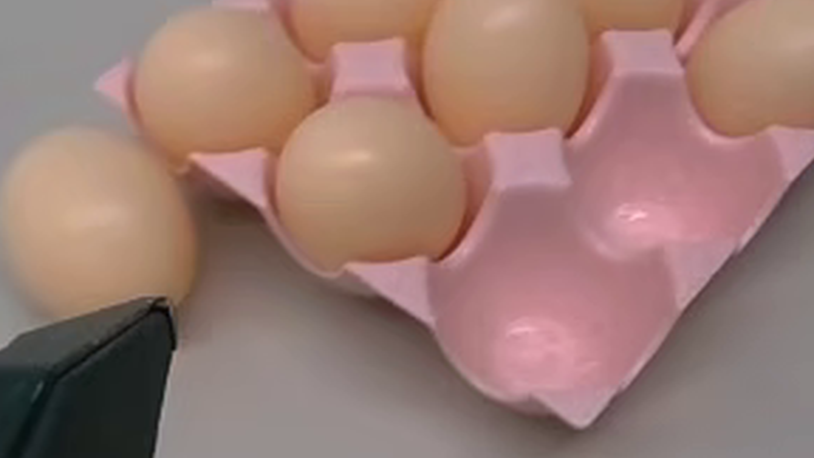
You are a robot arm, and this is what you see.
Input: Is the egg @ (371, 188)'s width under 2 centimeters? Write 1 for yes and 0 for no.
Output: 0
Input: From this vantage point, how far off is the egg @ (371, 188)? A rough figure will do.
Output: 22 centimeters.
